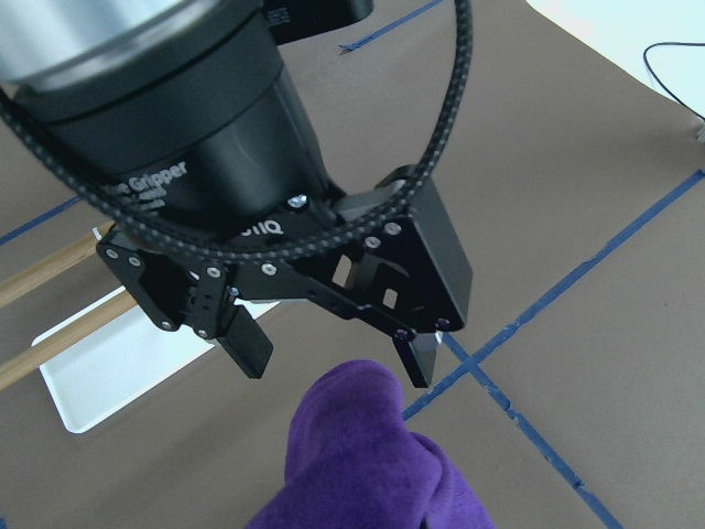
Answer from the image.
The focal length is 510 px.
the spot at (659, 180) observed depth (m) ... 0.551
the spot at (500, 278) observed depth (m) ... 0.504
the spot at (159, 170) observed depth (m) ... 0.143
the spot at (426, 114) observed depth (m) ... 0.606
the spot at (263, 353) observed depth (m) ... 0.247
the spot at (684, 52) observed depth (m) ... 0.648
camera range to the spot at (255, 252) (m) ... 0.159
d(the spot at (426, 114), the spot at (263, 353)) (m) ... 0.442
